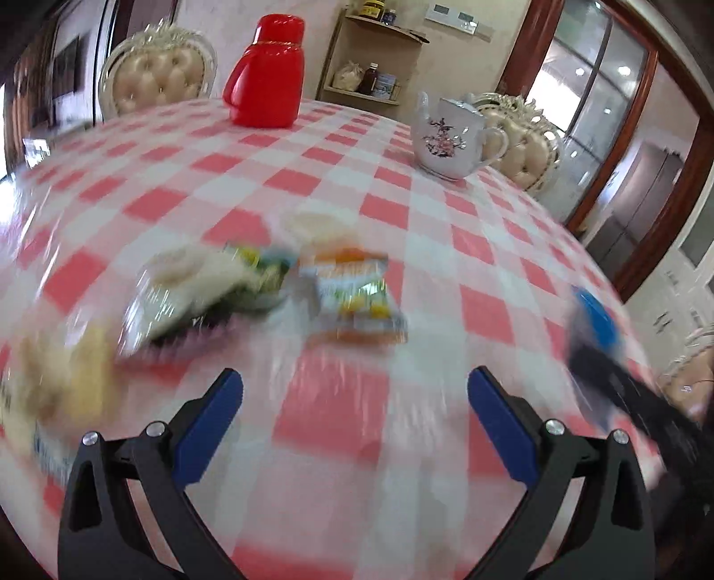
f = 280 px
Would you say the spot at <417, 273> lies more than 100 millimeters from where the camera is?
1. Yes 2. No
1
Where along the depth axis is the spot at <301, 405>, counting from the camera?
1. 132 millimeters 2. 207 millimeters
1
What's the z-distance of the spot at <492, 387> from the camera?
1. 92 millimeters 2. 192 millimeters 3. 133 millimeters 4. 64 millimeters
1
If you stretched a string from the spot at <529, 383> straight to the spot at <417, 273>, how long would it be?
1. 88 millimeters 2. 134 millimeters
2
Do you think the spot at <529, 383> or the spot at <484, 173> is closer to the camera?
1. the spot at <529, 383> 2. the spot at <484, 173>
1
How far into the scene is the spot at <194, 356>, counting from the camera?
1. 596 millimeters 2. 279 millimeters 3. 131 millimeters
3
